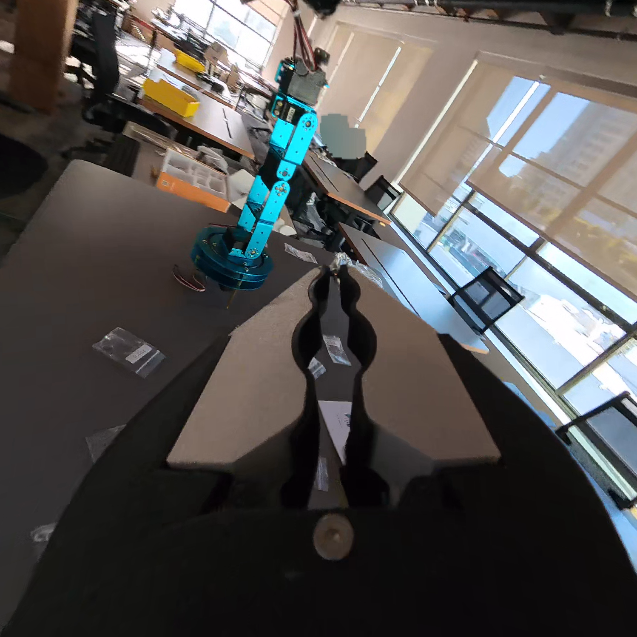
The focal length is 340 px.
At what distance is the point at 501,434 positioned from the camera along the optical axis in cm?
6.8

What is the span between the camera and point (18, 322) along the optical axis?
36.0cm

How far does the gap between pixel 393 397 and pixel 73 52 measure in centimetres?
479.6

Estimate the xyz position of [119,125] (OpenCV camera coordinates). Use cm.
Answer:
(-139.4, -138.9, 245.9)

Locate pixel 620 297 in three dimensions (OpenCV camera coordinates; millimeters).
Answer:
(2663, -191, 2814)

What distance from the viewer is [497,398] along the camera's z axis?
75mm

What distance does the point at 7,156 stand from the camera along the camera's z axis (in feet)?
5.002

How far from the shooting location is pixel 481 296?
2.732 meters

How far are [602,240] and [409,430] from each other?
3.999 metres

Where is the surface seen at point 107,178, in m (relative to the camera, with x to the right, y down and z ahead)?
(-0.379, -0.259, 0.639)

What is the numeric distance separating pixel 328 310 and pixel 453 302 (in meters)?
2.471

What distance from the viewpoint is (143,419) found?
0.250 feet

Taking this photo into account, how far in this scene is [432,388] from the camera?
0.258ft

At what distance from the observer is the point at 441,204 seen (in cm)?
449.3

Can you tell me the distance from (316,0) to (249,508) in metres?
0.449

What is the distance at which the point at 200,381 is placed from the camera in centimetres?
8.4
